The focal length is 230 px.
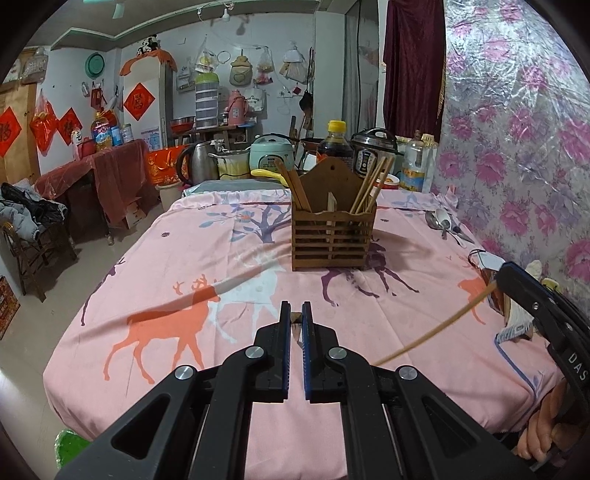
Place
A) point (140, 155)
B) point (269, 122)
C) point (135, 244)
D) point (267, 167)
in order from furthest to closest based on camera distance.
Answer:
1. point (269, 122)
2. point (140, 155)
3. point (267, 167)
4. point (135, 244)

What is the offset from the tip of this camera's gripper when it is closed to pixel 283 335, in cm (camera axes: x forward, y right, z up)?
(-3.9, -0.5, 0.0)

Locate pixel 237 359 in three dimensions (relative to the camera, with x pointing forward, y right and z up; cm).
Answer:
(7.6, -2.2, -4.0)

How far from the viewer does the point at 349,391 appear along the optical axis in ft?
0.199

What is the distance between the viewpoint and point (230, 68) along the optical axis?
5.908 ft

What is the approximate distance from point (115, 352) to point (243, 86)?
260.5 cm

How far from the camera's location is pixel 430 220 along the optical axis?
2.006ft

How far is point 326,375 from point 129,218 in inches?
86.49

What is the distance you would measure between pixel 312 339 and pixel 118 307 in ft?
1.280

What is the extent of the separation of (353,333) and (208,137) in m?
2.293

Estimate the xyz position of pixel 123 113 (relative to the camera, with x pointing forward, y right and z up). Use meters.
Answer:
(1.606, -1.912, 1.528)

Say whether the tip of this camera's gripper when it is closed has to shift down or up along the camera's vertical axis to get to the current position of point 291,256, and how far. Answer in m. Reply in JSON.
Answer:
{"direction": "up", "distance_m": 0.025}

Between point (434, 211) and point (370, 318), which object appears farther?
point (434, 211)

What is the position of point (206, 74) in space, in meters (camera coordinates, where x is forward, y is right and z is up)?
(1.598, -0.885, 1.742)

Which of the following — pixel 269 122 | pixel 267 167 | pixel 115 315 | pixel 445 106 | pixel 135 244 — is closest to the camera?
pixel 115 315

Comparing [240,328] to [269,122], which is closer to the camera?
[240,328]

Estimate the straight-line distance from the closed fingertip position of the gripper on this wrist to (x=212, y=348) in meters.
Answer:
0.203

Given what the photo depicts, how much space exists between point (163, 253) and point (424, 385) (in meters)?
0.524

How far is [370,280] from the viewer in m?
0.396

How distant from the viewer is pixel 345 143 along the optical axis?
0.390 m

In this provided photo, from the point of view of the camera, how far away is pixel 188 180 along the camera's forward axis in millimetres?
1007

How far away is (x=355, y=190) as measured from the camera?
1.338ft

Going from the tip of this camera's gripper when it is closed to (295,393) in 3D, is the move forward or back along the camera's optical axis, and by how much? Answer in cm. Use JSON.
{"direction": "forward", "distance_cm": 9.4}

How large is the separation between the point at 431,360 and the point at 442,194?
2.523ft

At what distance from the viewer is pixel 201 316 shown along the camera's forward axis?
31.5 cm

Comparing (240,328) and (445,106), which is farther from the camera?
(445,106)

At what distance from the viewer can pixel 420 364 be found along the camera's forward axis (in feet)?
0.808
